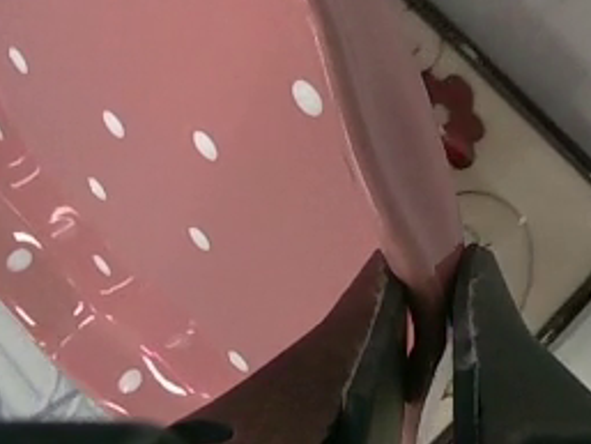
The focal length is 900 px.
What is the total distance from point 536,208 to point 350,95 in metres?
0.197

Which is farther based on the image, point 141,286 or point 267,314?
point 141,286

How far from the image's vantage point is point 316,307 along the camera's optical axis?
18.7 centimetres

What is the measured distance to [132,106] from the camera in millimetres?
202

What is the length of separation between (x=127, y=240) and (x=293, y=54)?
95mm

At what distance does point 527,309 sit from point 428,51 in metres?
0.101

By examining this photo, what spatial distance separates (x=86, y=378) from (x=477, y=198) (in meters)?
0.152

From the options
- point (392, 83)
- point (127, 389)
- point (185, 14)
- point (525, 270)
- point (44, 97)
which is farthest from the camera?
point (525, 270)

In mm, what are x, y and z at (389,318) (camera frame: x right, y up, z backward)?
(12, -13, -118)

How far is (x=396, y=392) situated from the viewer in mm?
124

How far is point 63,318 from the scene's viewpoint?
0.835 ft

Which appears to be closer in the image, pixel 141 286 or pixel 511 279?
pixel 141 286

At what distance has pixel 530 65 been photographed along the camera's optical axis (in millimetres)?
313

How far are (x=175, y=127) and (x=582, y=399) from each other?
127mm

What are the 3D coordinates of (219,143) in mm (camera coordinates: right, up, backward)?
(-14, 16, -185)

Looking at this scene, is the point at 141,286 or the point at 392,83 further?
the point at 141,286

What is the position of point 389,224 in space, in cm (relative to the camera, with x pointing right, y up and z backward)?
(1.4, 0.0, -13.4)

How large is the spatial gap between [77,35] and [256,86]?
0.180 ft

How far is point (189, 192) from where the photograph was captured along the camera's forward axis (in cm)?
20.2

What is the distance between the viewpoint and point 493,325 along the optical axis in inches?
4.20

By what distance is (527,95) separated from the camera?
1.037ft

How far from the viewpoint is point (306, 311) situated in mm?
192

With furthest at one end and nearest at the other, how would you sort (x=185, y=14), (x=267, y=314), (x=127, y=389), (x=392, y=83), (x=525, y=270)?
(x=525, y=270)
(x=127, y=389)
(x=267, y=314)
(x=185, y=14)
(x=392, y=83)
